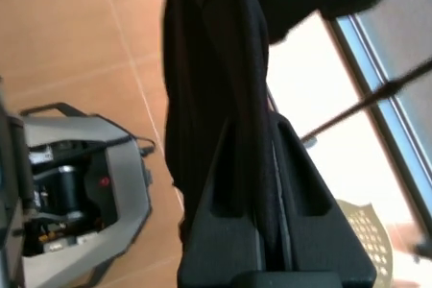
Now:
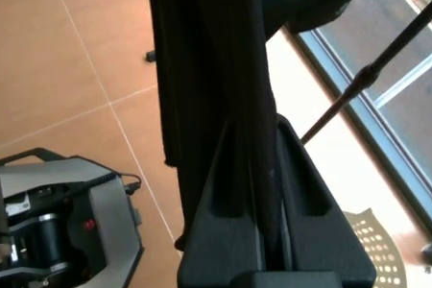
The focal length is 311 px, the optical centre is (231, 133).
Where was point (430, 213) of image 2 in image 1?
[431, 210]
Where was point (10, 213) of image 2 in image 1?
[34, 161]
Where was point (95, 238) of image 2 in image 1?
[109, 194]
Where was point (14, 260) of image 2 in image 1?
[36, 205]
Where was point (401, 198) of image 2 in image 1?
[406, 191]
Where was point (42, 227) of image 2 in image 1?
[62, 177]
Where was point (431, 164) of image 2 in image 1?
out of view
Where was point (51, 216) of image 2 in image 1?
[70, 168]
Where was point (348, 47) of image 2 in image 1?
[381, 30]
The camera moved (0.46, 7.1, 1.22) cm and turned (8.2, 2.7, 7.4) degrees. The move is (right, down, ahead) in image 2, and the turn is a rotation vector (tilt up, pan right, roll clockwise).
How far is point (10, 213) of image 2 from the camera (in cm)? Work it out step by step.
Same point in image 1: (34, 161)
Lens distortion: small
Without the rotation = (34, 161) rotated by (-8.2, -2.7, -7.4) degrees = (15, 236)
Parallax in y = 236 - 213 = 23 px
Pixels from centre = 236 - 133 = 103 px
Depth = (focal length × move down - pixels from centre × move ahead) / parallax = (311 × 7.1 - 103 × 1.22) / 23 = (2208.1 - 125.66) / 23 = 2082.44 / 23 = 90.5 cm
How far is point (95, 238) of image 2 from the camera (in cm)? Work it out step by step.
Same point in image 1: (109, 194)
Lens distortion: small
Without the rotation = (109, 194) rotated by (-8.2, -2.7, -7.4) degrees = (98, 261)
Parallax in y = 261 - 238 = 23 px
Pixels from centre = 261 - 133 = 128 px
Depth = (focal length × move down - pixels from centre × move ahead) / parallax = (311 × 7.1 - 128 × 1.22) / 23 = (2208.1 - 156.16) / 23 = 2051.94 / 23 = 89.2 cm
